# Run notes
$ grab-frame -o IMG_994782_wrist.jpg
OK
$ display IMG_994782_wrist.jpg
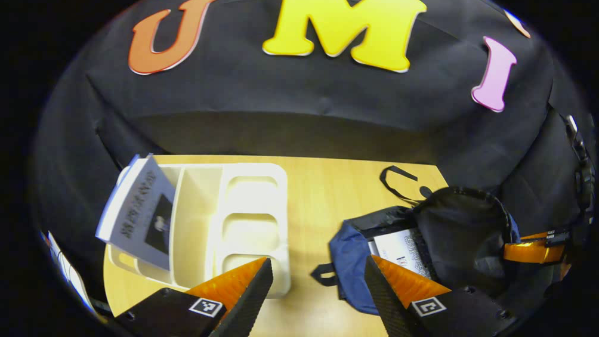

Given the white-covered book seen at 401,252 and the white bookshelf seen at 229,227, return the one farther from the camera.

white-covered book

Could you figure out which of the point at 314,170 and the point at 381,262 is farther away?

point at 314,170

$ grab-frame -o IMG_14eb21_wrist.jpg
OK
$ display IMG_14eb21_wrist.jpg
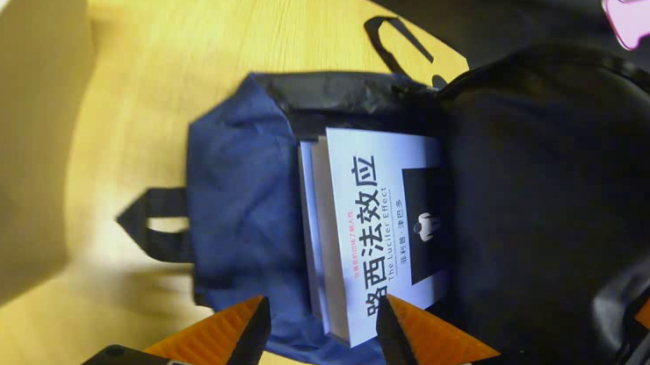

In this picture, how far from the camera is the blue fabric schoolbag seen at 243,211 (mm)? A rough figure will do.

195

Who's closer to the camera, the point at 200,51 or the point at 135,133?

point at 135,133

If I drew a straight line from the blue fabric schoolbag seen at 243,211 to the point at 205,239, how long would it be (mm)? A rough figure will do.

37

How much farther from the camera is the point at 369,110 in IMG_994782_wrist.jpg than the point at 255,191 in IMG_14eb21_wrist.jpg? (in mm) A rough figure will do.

242

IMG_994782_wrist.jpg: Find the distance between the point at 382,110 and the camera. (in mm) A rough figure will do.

434

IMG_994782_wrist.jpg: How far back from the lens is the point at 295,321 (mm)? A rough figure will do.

263

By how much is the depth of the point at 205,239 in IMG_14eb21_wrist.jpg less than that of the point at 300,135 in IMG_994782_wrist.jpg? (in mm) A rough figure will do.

332

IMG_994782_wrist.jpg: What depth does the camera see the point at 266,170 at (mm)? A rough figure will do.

282

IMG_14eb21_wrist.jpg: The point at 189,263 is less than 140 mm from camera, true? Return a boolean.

false

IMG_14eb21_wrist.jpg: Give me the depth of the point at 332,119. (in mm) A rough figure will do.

226

